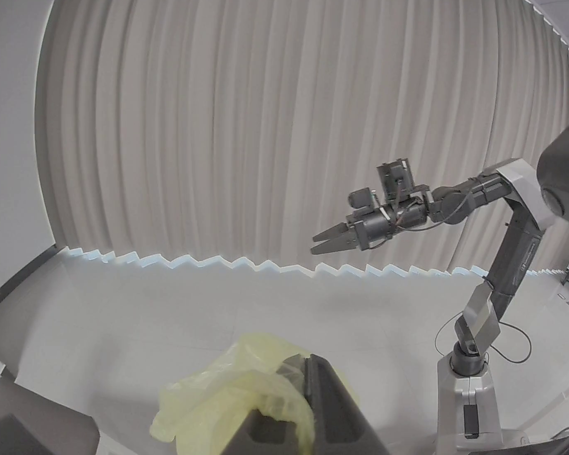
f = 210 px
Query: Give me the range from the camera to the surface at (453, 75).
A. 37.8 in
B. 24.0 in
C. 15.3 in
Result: A.
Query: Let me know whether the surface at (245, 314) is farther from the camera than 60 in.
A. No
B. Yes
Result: A.
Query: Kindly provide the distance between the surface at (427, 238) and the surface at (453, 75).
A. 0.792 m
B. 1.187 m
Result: B.
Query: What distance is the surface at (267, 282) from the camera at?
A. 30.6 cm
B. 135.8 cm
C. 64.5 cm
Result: B.
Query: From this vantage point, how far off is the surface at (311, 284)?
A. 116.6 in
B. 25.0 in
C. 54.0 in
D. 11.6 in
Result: C.
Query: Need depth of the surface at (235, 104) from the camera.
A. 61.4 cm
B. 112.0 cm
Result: B.
